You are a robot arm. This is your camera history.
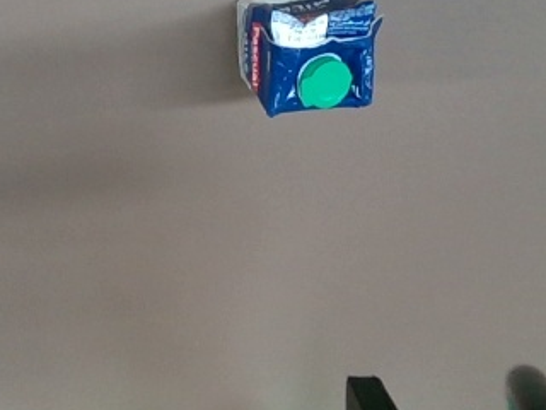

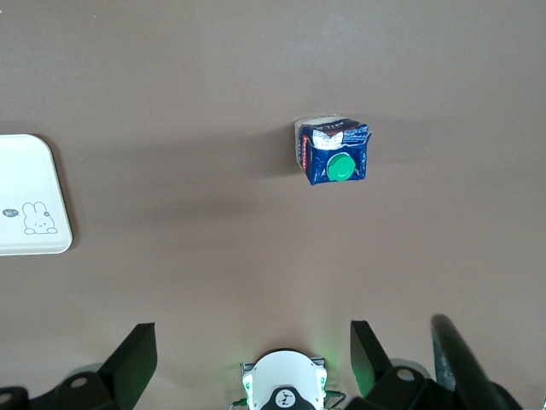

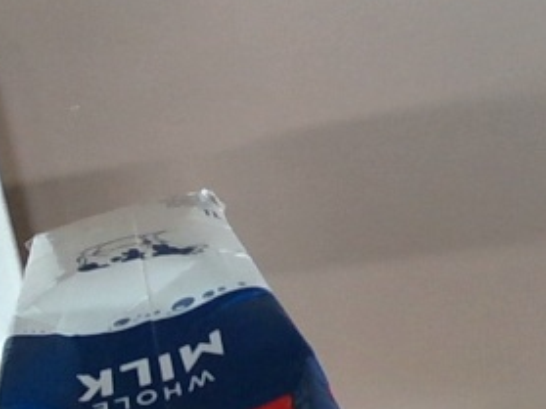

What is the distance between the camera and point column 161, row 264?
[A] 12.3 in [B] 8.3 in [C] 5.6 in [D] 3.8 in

B

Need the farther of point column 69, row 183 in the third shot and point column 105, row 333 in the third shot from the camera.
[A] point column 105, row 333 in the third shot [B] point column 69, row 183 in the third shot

B

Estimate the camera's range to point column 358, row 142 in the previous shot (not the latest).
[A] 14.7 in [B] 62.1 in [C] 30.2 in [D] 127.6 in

A

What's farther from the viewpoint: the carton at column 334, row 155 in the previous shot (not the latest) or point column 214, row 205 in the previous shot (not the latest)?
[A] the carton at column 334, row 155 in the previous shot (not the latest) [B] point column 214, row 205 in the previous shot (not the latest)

B

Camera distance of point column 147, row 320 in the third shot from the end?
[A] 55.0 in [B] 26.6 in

B

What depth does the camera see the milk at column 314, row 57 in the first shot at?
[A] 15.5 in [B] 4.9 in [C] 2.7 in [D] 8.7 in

A

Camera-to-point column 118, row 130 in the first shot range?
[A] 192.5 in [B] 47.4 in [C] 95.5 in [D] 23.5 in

D

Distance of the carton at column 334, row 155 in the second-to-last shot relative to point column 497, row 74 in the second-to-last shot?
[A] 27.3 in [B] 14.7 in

B

